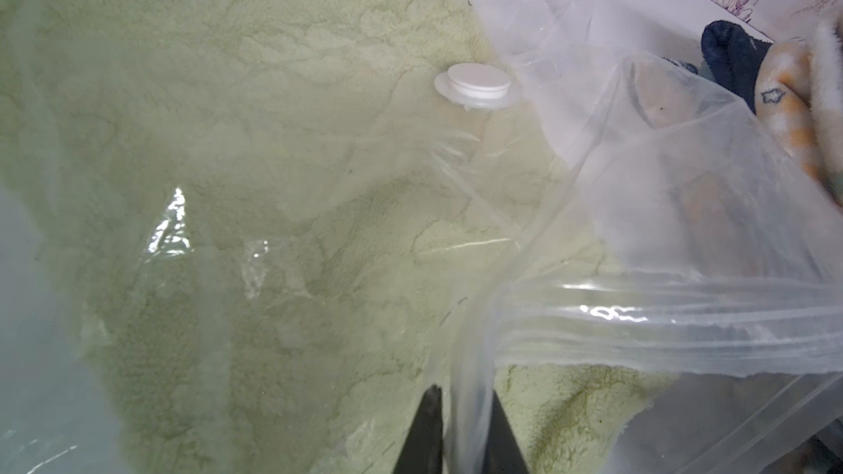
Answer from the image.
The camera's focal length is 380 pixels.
What planar nudge makes the fingers point straight at the round white valve cap near (476, 85)? Use a full sentence.
Lining the jaws up with the round white valve cap near (476, 85) requires a translation of 0.4 in right and 1.5 in up.
Compute the distance along the gripper's forward axis from the finger tips to the round white valve cap near (476, 85). Use a full sentence.
Looking down the gripper's axis, the fingertips are behind the round white valve cap near (476, 85) by 7.0 in.
